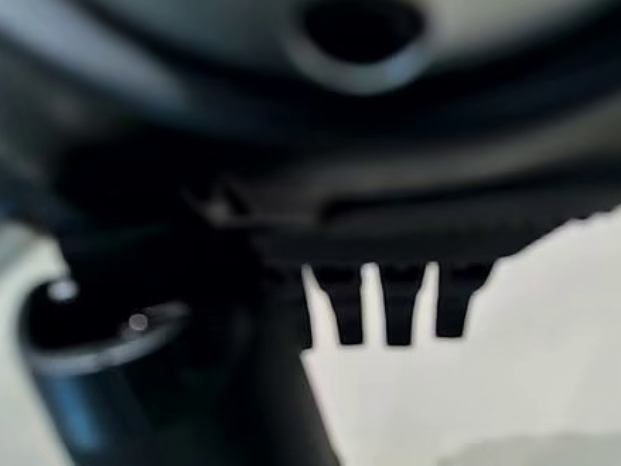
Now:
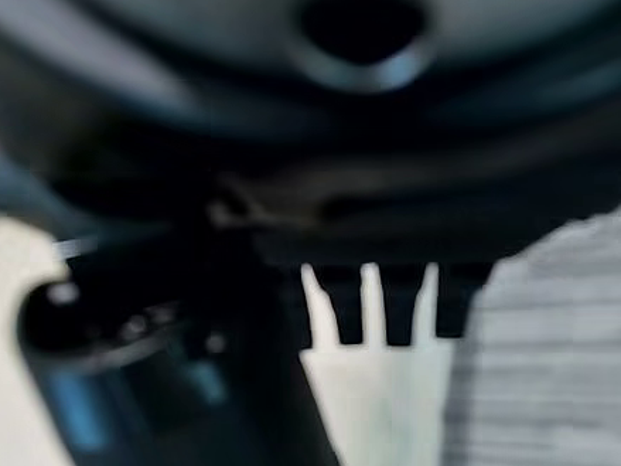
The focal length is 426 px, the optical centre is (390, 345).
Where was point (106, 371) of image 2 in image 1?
on the gripper
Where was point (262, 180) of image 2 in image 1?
on the gripper
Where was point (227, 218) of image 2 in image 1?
on the gripper
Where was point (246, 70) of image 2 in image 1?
on the gripper
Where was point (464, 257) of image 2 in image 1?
on the gripper
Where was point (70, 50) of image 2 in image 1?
on the gripper
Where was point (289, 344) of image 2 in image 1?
on the gripper
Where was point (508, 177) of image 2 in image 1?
on the gripper
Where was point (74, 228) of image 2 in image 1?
on the gripper
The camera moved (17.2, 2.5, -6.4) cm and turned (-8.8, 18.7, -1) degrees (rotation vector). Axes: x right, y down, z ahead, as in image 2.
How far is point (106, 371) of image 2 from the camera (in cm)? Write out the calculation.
Match in image 1: it moves with the camera, so can't triangulate
Depth ≈ 6.6 cm
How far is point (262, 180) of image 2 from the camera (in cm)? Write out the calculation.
Match in image 1: it moves with the camera, so can't triangulate
Depth ≈ 5.7 cm
